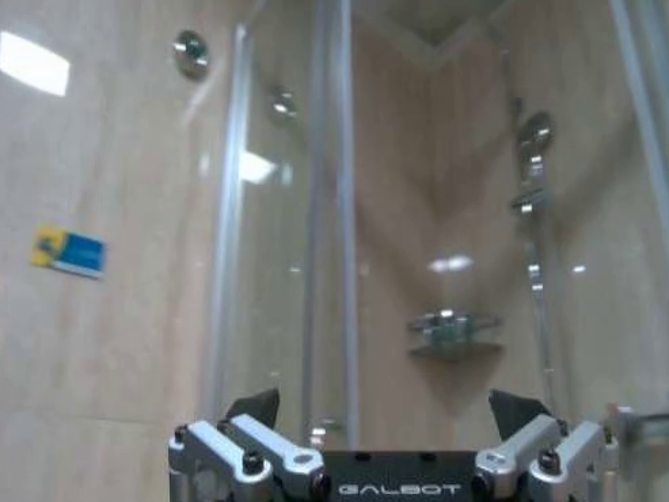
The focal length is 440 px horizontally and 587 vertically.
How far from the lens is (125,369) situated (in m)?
0.931

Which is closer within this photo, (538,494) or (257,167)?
(538,494)

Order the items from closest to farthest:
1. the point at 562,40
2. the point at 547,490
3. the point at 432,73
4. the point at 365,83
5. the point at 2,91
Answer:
the point at 547,490, the point at 2,91, the point at 562,40, the point at 365,83, the point at 432,73

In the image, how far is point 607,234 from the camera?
3.755 ft

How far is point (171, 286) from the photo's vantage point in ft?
3.373

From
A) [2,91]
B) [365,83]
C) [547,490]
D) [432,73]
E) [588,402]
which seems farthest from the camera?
[432,73]

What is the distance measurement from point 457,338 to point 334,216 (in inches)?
29.30

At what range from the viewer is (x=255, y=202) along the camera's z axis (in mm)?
1103

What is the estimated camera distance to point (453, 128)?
1674 millimetres

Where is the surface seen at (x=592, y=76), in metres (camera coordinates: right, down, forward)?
(0.772, -0.392, 1.271)

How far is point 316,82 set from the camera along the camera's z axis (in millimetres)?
928

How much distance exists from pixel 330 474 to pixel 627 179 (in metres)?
1.286

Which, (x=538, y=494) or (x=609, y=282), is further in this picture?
(x=609, y=282)

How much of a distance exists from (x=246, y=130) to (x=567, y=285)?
3.087ft

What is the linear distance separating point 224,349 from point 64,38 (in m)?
0.633

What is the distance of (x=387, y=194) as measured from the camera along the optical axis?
1506mm

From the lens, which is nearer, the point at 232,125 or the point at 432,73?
the point at 232,125

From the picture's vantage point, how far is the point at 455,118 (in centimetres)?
168.0

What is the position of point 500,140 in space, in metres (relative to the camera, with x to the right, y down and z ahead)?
(0.572, -0.286, 1.487)

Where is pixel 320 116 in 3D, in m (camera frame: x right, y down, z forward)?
(-0.025, -0.203, 0.890)

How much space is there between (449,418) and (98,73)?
1.208 m

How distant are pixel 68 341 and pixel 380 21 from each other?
1.290m

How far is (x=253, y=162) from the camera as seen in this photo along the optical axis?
1.146 meters
